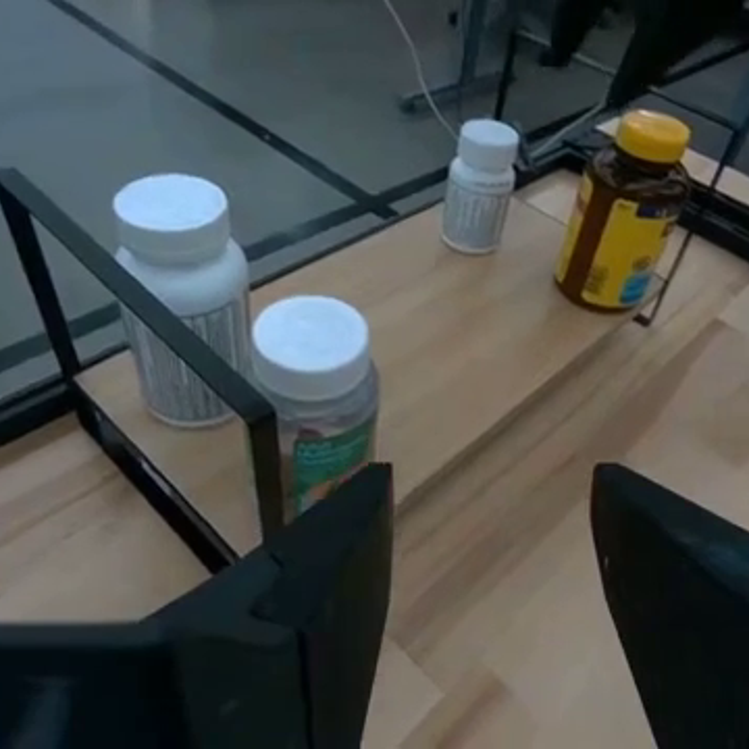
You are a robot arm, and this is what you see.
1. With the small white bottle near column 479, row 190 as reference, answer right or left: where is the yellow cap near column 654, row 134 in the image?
Right
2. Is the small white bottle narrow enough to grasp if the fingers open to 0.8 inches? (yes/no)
No
